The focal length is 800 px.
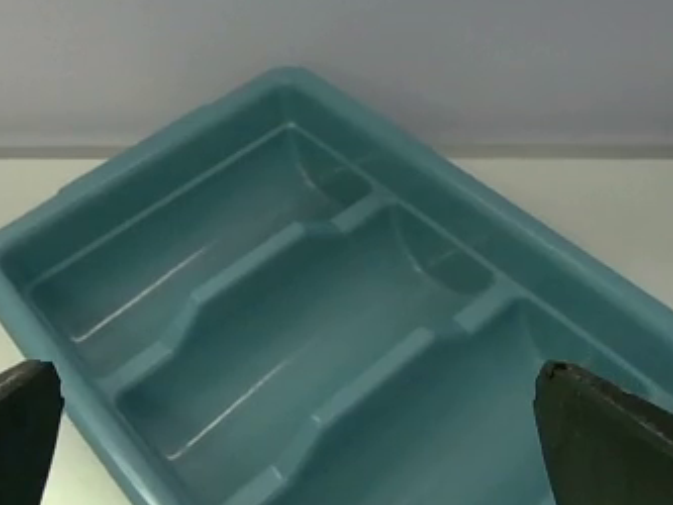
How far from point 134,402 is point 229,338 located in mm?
76

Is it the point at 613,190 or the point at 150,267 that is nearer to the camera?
the point at 150,267

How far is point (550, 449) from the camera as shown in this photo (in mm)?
142

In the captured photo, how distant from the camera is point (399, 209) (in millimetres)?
584

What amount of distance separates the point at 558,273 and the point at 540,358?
0.06 meters

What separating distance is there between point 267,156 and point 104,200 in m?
0.14

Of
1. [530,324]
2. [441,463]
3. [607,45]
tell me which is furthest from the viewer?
[607,45]

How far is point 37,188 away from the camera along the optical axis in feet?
2.28

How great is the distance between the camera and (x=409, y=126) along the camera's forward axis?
0.71 meters

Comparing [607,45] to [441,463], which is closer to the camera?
[441,463]

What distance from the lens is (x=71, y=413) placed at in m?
0.45

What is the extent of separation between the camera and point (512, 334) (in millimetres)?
527

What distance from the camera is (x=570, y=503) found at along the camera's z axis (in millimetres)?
131

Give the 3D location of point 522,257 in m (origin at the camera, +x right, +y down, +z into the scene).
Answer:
(0.121, 0.004, 0.527)

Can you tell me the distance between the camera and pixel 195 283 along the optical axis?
600 mm

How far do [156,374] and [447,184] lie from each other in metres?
0.23

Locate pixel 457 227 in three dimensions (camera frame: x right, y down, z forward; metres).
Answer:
(0.085, -0.017, 0.566)

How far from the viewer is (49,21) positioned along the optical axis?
64.1 centimetres

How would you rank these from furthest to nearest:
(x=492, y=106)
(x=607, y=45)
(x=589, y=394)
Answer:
(x=492, y=106)
(x=607, y=45)
(x=589, y=394)

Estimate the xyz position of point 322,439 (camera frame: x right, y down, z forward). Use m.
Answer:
(-0.008, 0.108, 0.460)

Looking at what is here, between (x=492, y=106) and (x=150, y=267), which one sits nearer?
(x=150, y=267)

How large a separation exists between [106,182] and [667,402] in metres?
0.40

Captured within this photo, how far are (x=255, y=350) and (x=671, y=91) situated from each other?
0.40m
